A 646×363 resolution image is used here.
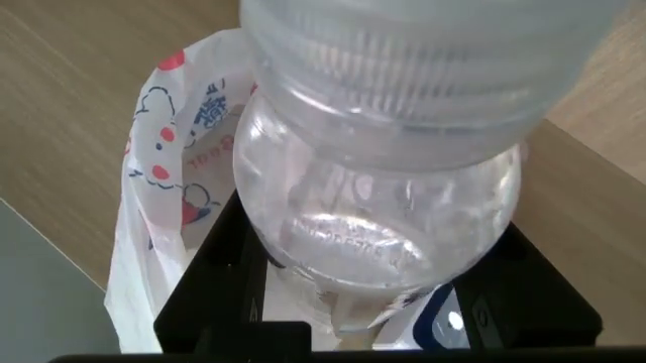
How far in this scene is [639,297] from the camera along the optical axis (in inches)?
13.03

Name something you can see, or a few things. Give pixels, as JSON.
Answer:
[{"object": "clear bottle", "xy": [384, 202]}]
